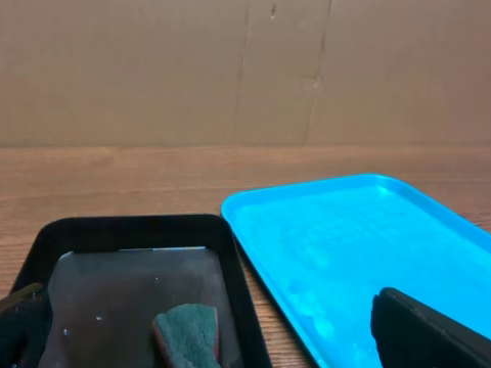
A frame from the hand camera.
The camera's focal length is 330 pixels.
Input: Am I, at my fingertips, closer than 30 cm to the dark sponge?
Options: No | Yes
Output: Yes
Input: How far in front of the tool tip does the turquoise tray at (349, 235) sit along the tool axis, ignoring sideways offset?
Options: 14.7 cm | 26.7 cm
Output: 26.7 cm
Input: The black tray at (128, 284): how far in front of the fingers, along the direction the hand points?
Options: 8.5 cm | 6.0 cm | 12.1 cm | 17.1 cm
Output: 17.1 cm
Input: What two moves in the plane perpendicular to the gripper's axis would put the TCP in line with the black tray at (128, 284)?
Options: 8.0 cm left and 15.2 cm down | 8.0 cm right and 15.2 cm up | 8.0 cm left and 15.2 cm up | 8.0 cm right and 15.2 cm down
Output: 8.0 cm left and 15.2 cm down
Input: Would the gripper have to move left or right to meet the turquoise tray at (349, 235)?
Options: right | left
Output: right
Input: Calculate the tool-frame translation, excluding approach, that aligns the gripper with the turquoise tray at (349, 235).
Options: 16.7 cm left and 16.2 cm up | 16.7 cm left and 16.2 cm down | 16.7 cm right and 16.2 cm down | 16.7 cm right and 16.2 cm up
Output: 16.7 cm right and 16.2 cm down
